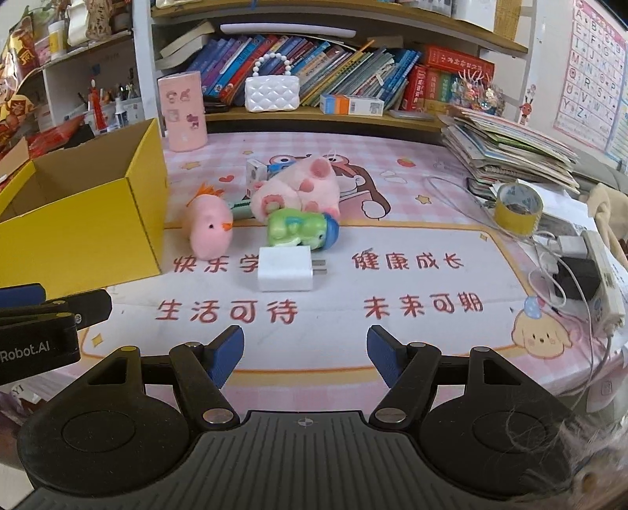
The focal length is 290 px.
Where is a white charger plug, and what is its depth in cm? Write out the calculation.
Pixel: (285, 271)
Opposite edges: (290, 246), (292, 291)
Span in the image = √((292 - 290)² + (291 - 246)²) = 45 px
Actual span ≈ 4.4 cm
Distance = focal length × actual span / span in the image = 290 × 4.4 / 45 = 28.4 cm
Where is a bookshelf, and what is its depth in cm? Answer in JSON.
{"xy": [334, 114], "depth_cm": 61.0}
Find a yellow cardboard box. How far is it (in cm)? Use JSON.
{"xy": [79, 220], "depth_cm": 21.5}
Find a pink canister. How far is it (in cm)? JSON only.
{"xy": [183, 114], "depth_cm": 48.3}
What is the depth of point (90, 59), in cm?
63.9
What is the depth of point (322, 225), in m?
0.30
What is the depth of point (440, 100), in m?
0.68
